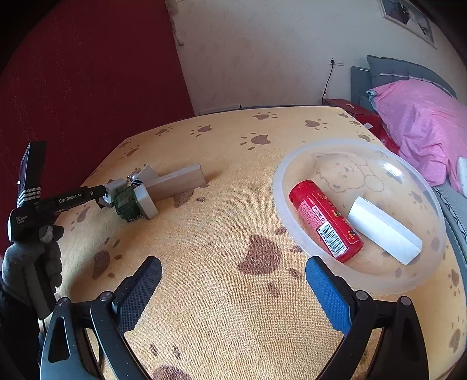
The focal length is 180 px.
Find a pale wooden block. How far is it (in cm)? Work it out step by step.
Position in the image: (184, 180)
Edge pixels: (171, 172), (179, 193)
Apparent size = sqrt((179 - 171)^2 + (193 - 172)^2) = 22 px
Real size ≈ 3.2 cm
Distance from the camera = focal length * real size / apparent size = 180 * 3.2 / 22 = 26.2 cm
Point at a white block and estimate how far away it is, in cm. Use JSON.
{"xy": [146, 205], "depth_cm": 21.2}
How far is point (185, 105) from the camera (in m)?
1.304
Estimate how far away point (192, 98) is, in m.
1.452
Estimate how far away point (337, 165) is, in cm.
23.7
